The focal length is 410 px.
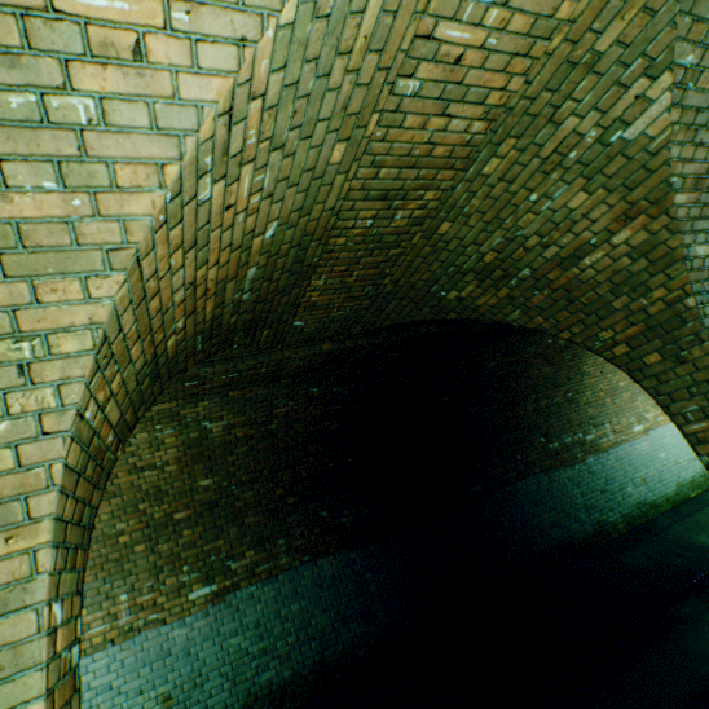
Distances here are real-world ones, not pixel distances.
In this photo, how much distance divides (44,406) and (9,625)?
722 mm

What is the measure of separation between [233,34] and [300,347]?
358 cm

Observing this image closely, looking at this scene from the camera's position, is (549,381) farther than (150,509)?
Yes

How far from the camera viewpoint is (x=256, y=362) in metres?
4.61

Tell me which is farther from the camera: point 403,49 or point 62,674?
point 403,49

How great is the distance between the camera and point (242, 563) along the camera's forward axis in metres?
5.99

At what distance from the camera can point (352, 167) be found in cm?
255

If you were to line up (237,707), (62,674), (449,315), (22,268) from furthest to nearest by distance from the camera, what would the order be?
(237,707)
(449,315)
(62,674)
(22,268)

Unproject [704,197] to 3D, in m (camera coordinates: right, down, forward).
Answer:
(2.51, -1.12, 3.08)

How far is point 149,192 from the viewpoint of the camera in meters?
1.48

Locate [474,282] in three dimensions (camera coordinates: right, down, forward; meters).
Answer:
(1.15, -0.69, 4.07)

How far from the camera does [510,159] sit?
2.90 meters

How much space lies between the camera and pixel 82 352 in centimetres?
148

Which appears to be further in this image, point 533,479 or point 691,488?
point 691,488

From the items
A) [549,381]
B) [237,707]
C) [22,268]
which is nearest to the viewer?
[22,268]

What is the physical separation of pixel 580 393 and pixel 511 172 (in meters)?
7.95

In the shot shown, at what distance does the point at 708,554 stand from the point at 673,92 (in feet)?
28.5

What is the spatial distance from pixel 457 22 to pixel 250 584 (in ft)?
21.7

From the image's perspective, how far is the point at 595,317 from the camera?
3.81m

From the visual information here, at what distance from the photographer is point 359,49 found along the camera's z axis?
72.9 inches

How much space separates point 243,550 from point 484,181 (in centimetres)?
575

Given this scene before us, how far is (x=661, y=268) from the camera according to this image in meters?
3.26

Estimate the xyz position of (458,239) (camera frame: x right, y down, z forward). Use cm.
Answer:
(89, -98, 361)
